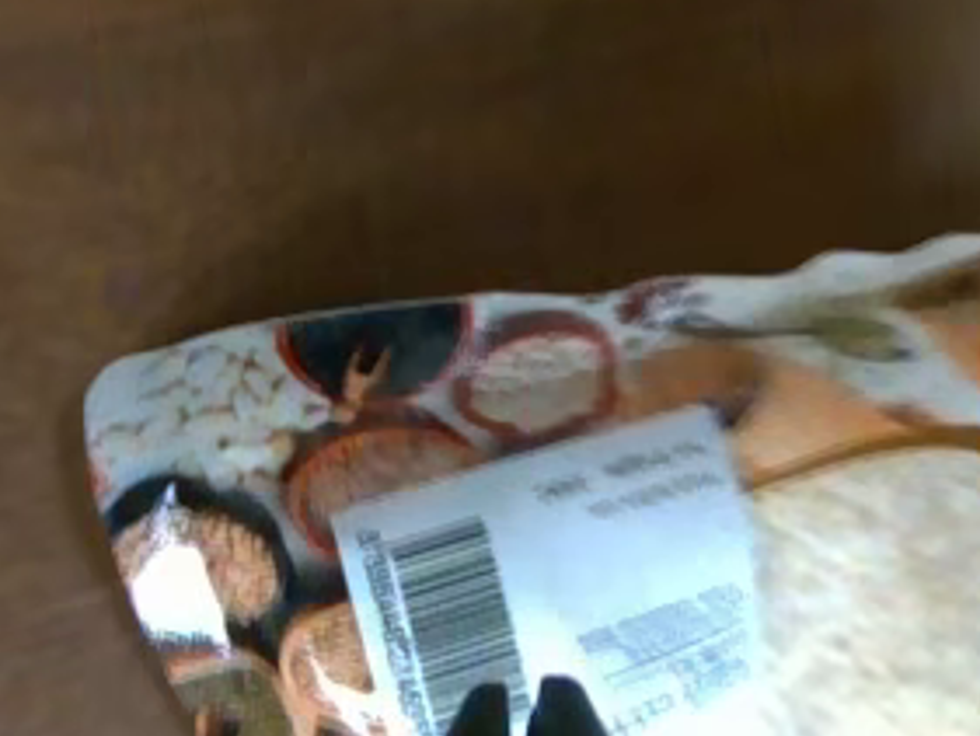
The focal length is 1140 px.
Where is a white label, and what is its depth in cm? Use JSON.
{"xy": [556, 563], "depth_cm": 14.0}
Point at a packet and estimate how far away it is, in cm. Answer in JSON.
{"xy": [688, 490], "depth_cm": 14.7}
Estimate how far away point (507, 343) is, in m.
0.144
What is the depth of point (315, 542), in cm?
13.4
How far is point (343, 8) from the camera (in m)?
0.148
